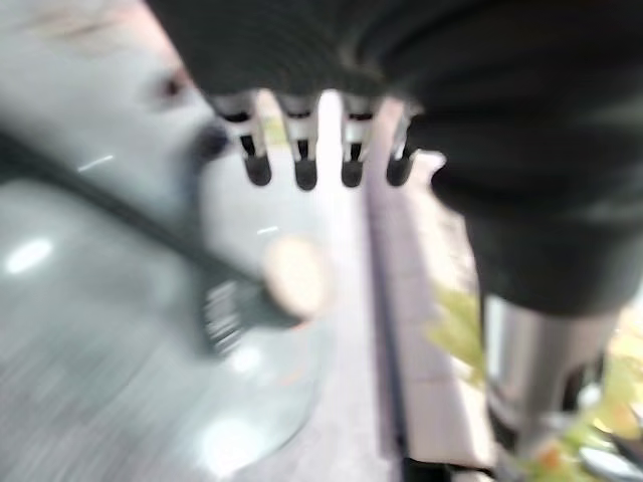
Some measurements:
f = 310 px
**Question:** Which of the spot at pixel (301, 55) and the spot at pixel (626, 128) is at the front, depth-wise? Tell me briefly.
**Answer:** Going with the spot at pixel (626, 128).

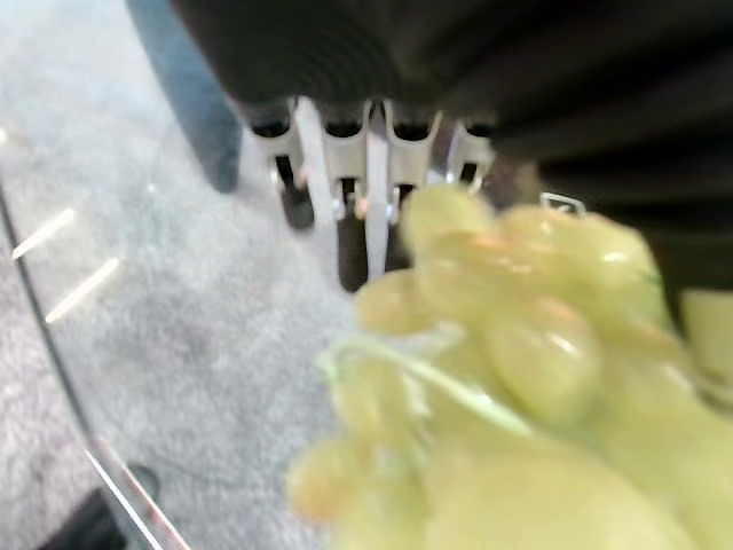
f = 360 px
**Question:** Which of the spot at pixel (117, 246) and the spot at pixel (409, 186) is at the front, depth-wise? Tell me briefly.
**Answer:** Going with the spot at pixel (409, 186).

